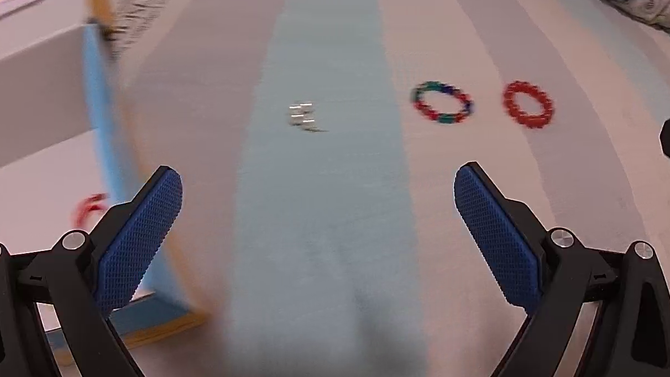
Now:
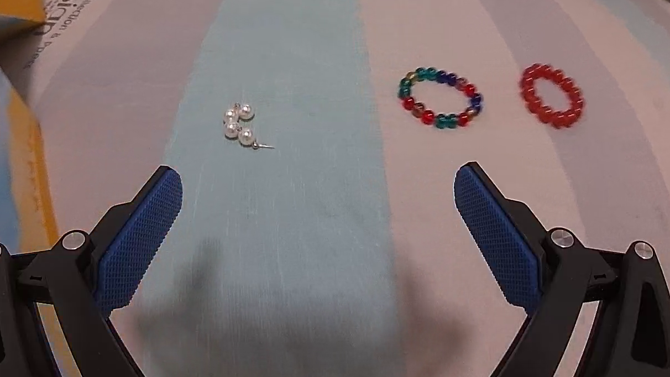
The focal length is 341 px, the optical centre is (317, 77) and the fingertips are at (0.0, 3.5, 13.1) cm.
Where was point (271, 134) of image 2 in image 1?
[324, 124]
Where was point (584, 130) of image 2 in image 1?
[553, 132]
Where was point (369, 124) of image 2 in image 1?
[392, 122]
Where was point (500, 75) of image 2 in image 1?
[488, 88]
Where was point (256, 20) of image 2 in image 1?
[304, 41]
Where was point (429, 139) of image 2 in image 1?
[433, 131]
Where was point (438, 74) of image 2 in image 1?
[441, 86]
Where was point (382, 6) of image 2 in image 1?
[399, 33]
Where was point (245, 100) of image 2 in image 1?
[305, 99]
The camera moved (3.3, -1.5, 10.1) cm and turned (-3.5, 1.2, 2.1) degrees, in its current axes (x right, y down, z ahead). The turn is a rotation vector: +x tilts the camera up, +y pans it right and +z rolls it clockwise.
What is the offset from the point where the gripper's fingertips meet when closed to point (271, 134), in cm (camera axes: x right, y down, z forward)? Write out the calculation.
Same point in image 1: (324, 124)
Lens distortion: small
Without the rotation = (324, 124) rotated by (3.5, -1.2, -2.1) degrees = (318, 103)
Parallax in x = 318 - 271 = 47 px
Pixels from centre = 318 - 317 = 1 px
Depth = (focal length × move right - pixels from centre × move ahead) / parallax = (341 × 3.3 - 1 × 10.1) / 47 = (1125.3 - 10.1) / 47 = 1115.2 / 47 = 23.7 cm
Right of the camera ≈ -3.3 cm
Down from the camera ≈ 4.1 cm
Offset = (right, down, depth) - fingertips = (-3.3, 4.1, 23.7) - (0.0, 3.5, 13.1) = (-3.3, 0.6, 10.6) cm
Between the fingers? no
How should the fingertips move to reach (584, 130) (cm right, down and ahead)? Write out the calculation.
Same point in image 1: (553, 132)
Lens distortion: too large to triangulate
Estimated depth ≈ 23.3 cm
Right of the camera ≈ 23.9 cm
Down from the camera ≈ 4.8 cm
Offset = (right, down, depth) - fingertips = (23.9, 4.8, 23.3) - (0.0, 3.5, 13.1) = (23.9, 1.3, 10.2) cm
Between the fingers? no
